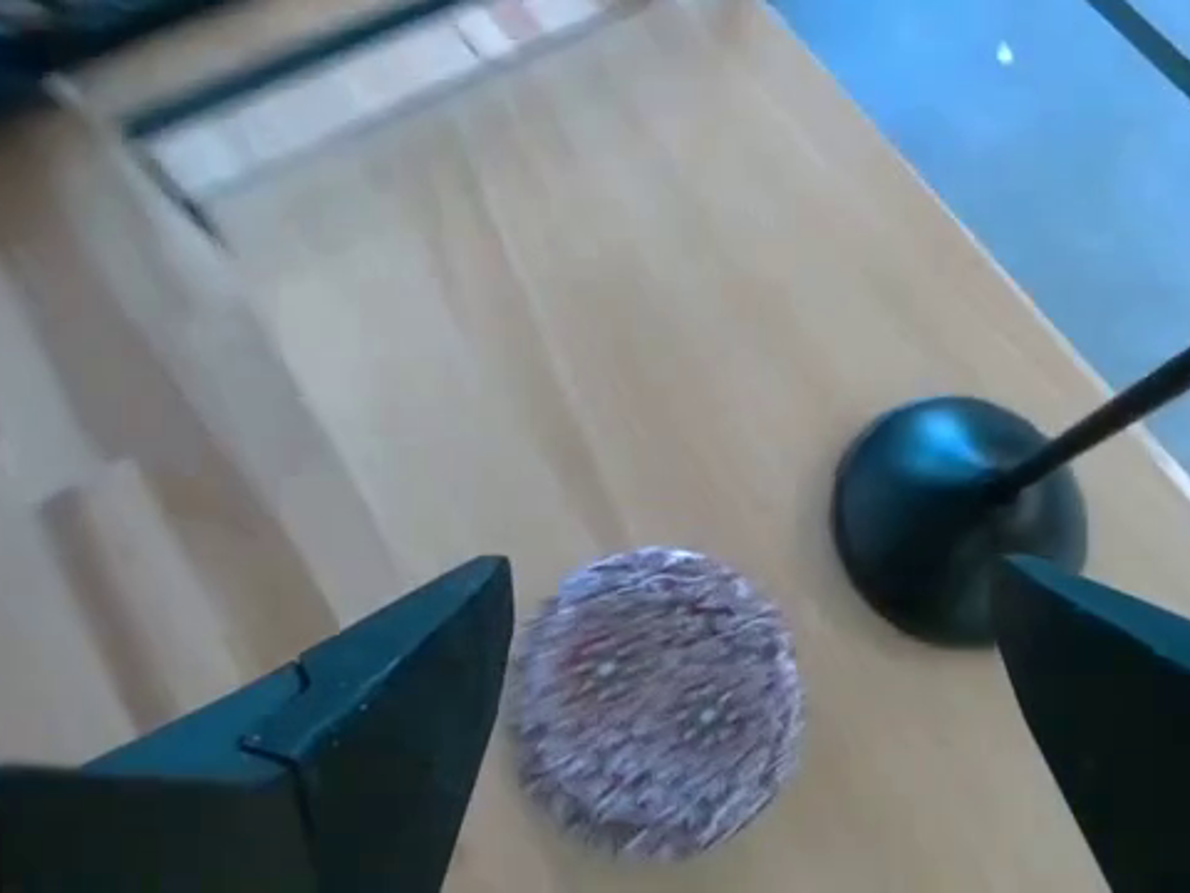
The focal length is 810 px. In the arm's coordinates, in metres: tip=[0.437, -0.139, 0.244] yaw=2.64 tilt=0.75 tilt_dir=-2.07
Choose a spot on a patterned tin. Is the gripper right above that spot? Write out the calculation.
Patterned tin: pixel (655, 670)
Where the gripper would land: (742, 649)
Offset right in the picture ≈ -0.017 m
Offset up in the picture ≈ -0.004 m
Picture right, in the arm's axes = (cos(yaw), sin(yaw)) = (cos(2.64), sin(2.64)) = (-0.877, 0.481)
Picture up, in the arm's axes = (-sin(yaw), cos(yaw)) = (-0.481, -0.877)
Move = offset right · picture right + offset up · picture up = -0.017 · (-0.877, 0.481) + (-0.004) · (-0.481, -0.877) = (0.017, -0.005) m
Goal = tip + move = (0.437, -0.139) + (0.017, -0.005) = (0.454, -0.144) m
Distance to move = √(0.017² + (-0.005)²) = 0.018 m
Lined up (within 0.02 m)? 0.018 < 0.02, so yes
